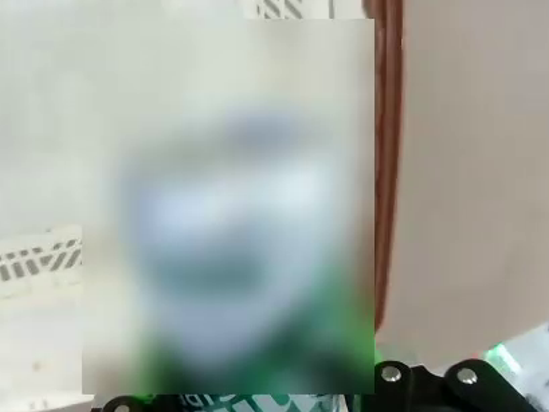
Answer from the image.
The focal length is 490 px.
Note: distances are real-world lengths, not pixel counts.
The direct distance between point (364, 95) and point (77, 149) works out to 24 centimeters.
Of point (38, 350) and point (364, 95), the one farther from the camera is point (38, 350).
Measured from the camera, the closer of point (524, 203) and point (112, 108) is point (112, 108).
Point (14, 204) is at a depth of 36 centimeters.
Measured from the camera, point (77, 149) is 36 centimeters away.
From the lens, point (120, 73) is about 35 centimeters away.
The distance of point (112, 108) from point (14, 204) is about 12 centimeters.
